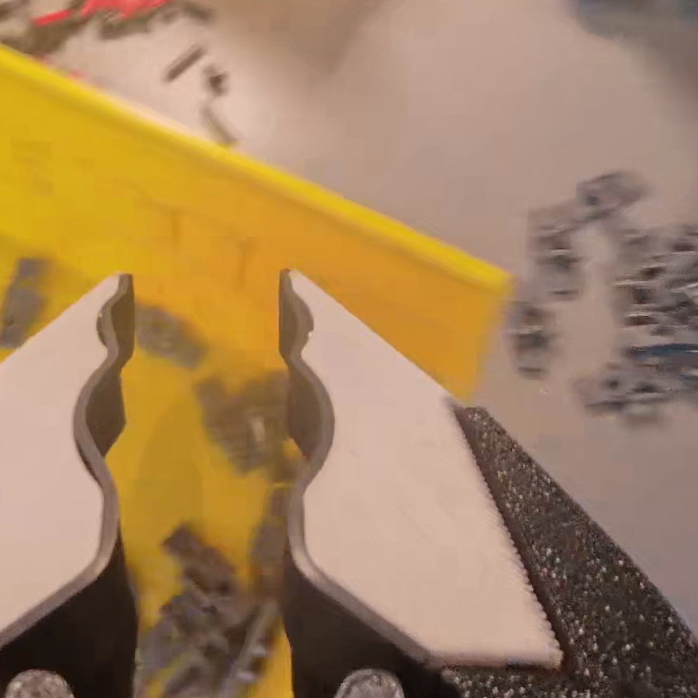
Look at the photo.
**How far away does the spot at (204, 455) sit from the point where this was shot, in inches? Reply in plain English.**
The distance between the lens and the spot at (204, 455) is 9.0 inches.

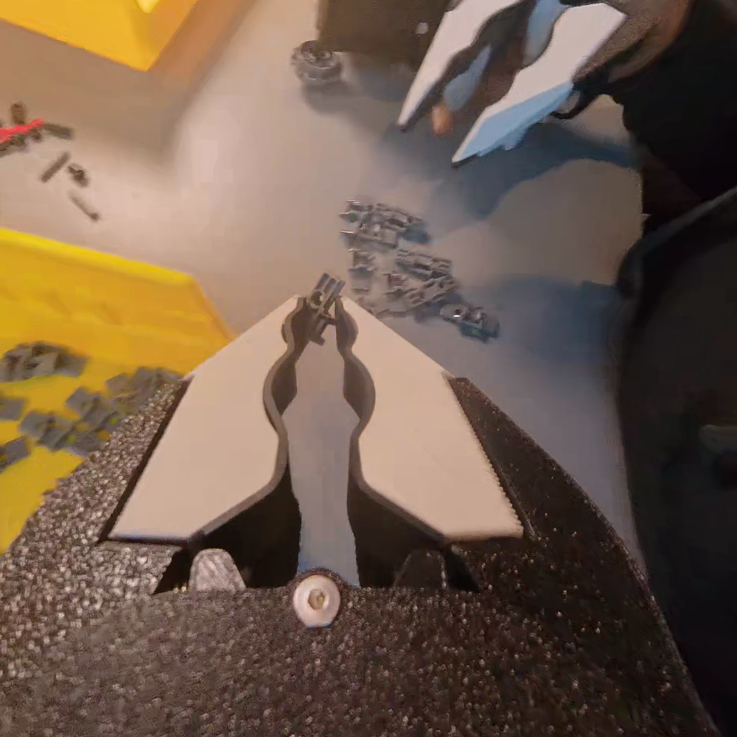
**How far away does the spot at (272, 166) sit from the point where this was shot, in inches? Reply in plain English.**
The distance between the lens and the spot at (272, 166) is 10.8 inches.

